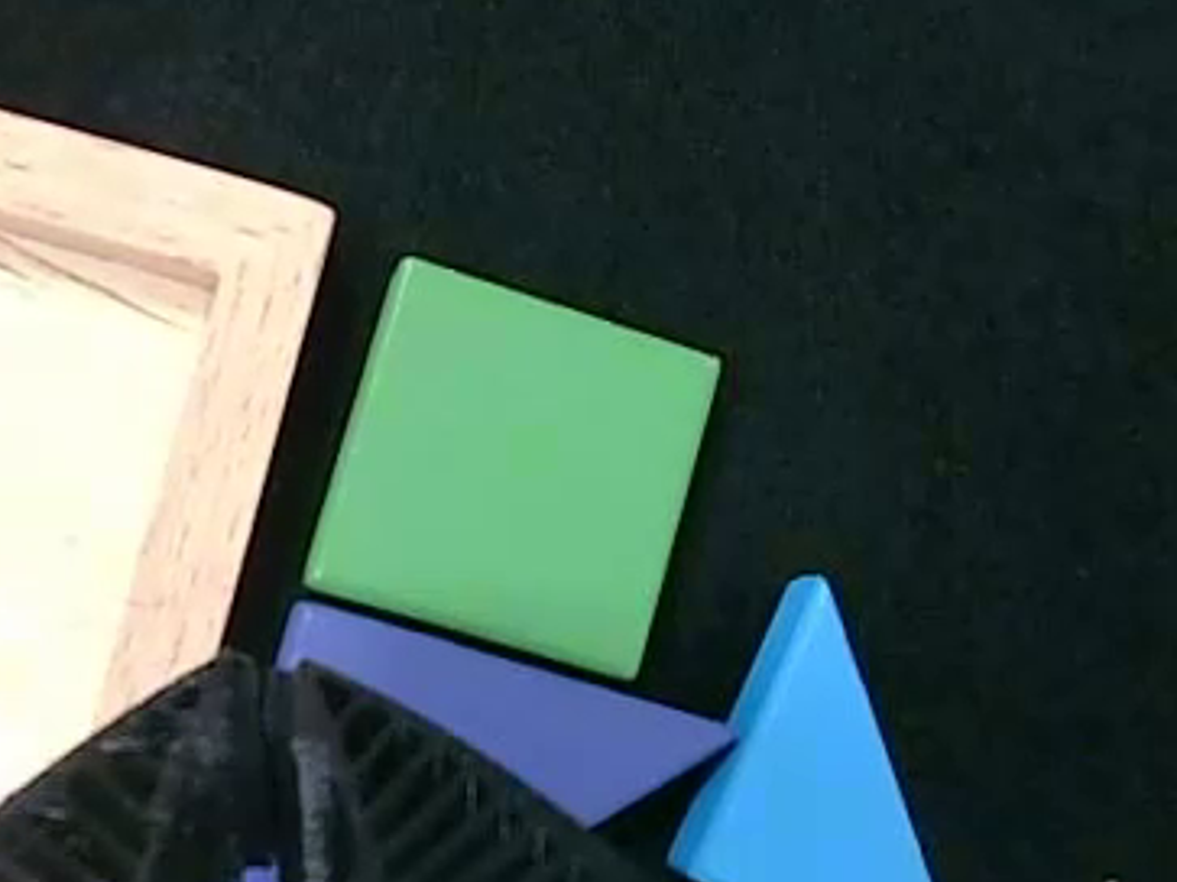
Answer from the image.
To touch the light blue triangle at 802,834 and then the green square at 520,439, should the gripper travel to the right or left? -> left
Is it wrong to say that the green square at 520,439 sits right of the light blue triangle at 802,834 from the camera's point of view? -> yes
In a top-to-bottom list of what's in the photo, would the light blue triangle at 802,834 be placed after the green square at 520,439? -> yes
